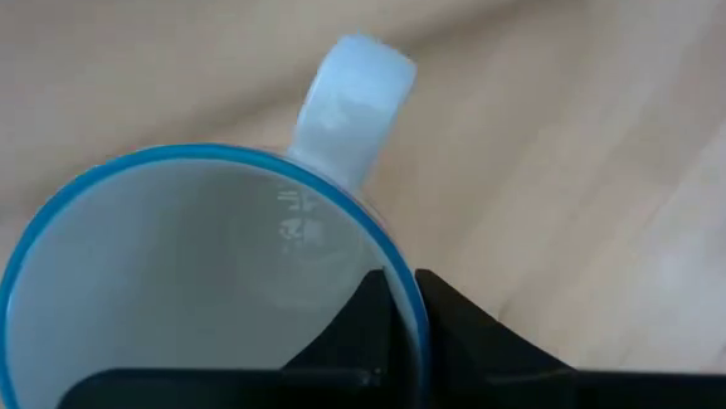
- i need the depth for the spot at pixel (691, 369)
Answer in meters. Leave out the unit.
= 0.27
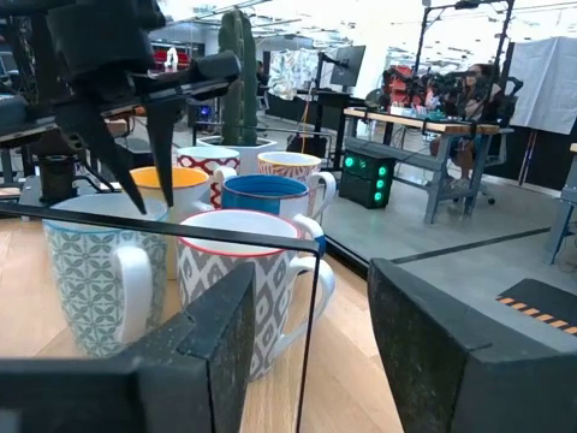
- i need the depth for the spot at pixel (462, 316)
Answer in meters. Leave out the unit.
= 0.07
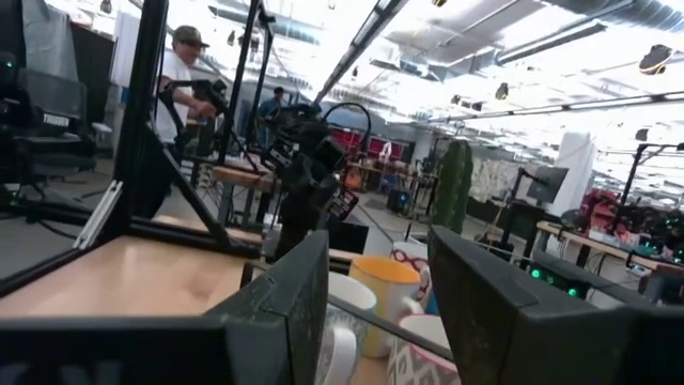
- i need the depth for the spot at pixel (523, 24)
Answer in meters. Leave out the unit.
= 3.81
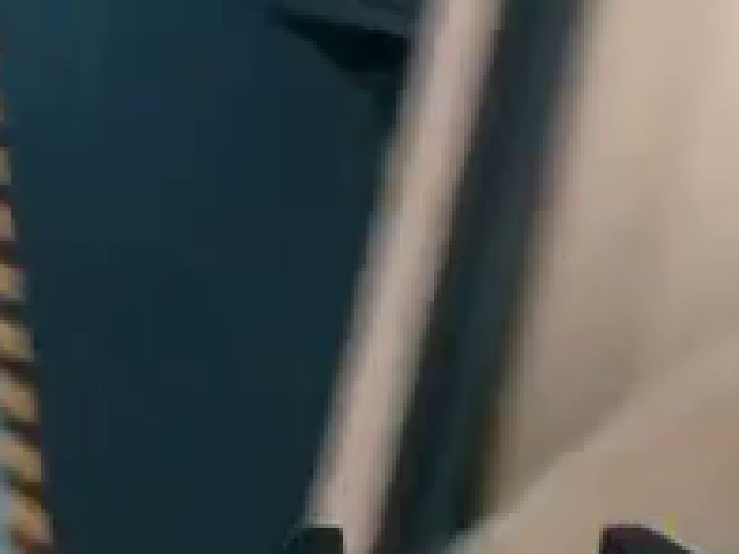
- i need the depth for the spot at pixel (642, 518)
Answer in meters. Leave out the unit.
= 0.26
